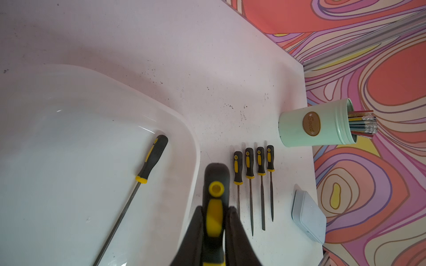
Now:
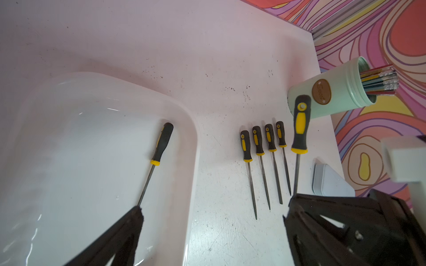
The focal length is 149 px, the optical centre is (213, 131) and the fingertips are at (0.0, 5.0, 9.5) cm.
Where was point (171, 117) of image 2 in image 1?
[167, 129]
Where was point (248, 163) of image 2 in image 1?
[238, 185]
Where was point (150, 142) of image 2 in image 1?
[139, 154]
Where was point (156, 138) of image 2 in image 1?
[146, 150]
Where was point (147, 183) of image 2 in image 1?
[129, 204]
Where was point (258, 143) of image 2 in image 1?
[249, 166]
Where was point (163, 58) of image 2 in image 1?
[166, 63]
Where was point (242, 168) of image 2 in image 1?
[231, 190]
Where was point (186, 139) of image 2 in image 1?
[180, 156]
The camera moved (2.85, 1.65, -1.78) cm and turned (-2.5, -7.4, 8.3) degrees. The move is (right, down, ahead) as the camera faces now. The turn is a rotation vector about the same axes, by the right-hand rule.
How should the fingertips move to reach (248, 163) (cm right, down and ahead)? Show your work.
Match in image 1: (238, 185)
Lens distortion: small
With the camera's turn undone = (238, 185) rotated by (2.5, 7.4, -8.3) degrees = (265, 174)
Shift in x = 265 - 248 = 17 px
Pixels from centre = 265 - 213 = 52 px
Depth = (focal length * move right - pixels from centre * move ahead) / shift = (149 * 2.85 - 52 * (-1.78)) / 17 = (424.65 - (-92.56)) / 17 = 517.21 / 17 = 30.4 cm
Right of the camera ≈ 7.2 cm
Down from the camera ≈ 6.1 cm
From the fingertips = (right, down, depth) - fingertips = (7.2, 6.1, 30.4) - (0.0, 5.0, 9.5) = (7.2, 1.1, 20.9) cm
Is that point where the fingertips would close? no
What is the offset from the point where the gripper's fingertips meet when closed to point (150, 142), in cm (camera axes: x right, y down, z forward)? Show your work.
Match in image 1: (139, 154)
Lens distortion: small
With the camera's turn undone = (139, 154) rotated by (2.5, 7.4, -8.3) degrees = (165, 155)
Shift in x = 165 - 150 = 15 px
Pixels from centre = 165 - 213 = -48 px
Depth = (focal length * move right - pixels from centre * move ahead) / shift = (149 * 2.85 - (-48) * (-1.78)) / 15 = (424.65 - 85.44) / 15 = 339.21 / 15 = 22.6 cm
Right of the camera = (x - centre x) * depth / focal length = (150 - 213) * 22.6 / 149 = -9.6 cm
Down from the camera = (y - centre y) * depth / focal length = (142 - 131) * 22.6 / 149 = 1.7 cm
From the fingertips = (right, down, depth) - fingertips = (-9.6, 1.7, 22.6) - (0.0, 5.0, 9.5) = (-9.6, -3.3, 13.1) cm
Is that point where the fingertips would close? no
